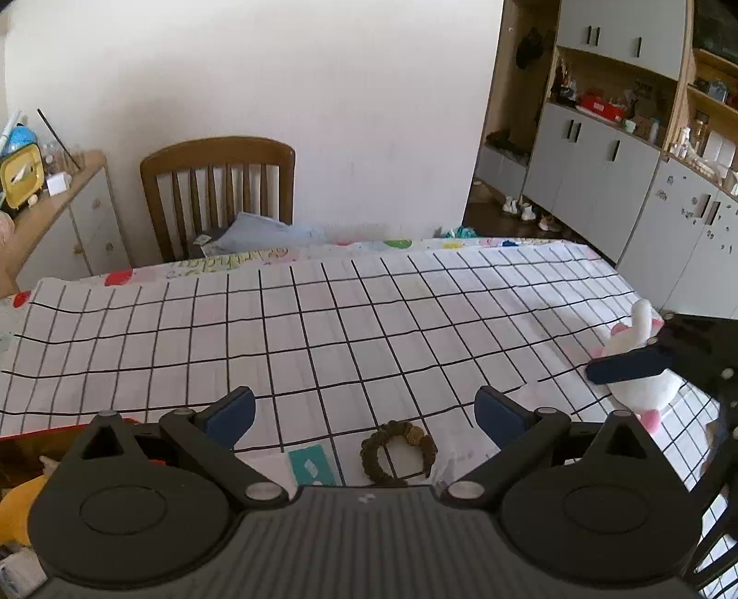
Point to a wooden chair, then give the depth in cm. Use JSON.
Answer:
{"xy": [217, 193], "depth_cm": 91.6}

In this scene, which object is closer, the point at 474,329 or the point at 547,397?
the point at 547,397

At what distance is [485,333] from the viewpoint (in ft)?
1.168

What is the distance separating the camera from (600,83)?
64.05 inches

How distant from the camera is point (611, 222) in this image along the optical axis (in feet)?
5.643

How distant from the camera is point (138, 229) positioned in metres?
0.917

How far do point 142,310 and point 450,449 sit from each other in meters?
0.343

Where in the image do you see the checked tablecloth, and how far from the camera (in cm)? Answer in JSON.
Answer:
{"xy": [323, 322], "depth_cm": 34.6}

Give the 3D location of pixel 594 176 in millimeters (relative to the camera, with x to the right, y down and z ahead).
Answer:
(1477, -843, 1747)

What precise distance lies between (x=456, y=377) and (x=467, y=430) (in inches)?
2.24

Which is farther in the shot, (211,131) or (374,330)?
(211,131)

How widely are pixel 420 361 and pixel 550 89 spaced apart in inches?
101.85

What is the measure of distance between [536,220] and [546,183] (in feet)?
1.096

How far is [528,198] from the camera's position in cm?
239.1

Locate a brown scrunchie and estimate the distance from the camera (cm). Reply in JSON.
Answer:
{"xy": [398, 453], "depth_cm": 24.5}

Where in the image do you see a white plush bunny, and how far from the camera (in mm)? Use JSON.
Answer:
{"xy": [647, 392], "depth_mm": 246}

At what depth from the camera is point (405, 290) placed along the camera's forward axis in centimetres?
39.8

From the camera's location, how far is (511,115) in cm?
252.0

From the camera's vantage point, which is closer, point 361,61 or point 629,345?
point 629,345

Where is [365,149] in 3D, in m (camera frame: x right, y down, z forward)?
(0.000, -0.510, 1.039)

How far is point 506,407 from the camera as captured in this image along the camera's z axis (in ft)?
0.370
